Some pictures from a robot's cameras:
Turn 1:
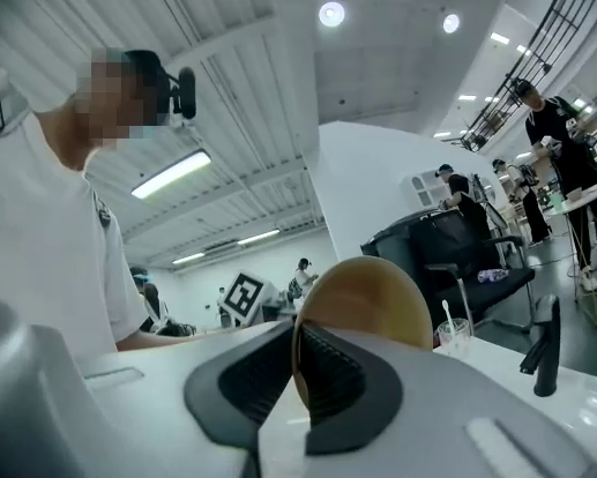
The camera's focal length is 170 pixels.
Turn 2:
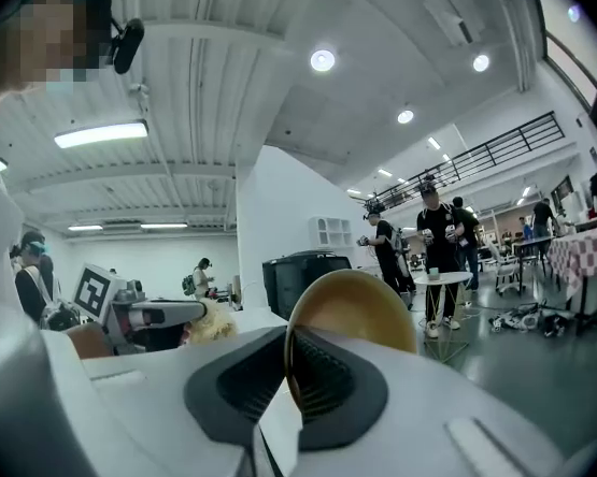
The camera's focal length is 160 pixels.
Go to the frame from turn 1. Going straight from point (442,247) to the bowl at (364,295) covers 1.34 m.
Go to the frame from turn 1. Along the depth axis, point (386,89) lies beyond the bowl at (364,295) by 3.79 m.
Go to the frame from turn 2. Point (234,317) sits 1.37 m from the camera.
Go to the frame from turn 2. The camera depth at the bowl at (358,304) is 0.14 m.
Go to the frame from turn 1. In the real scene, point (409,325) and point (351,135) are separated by 3.48 m, point to point.
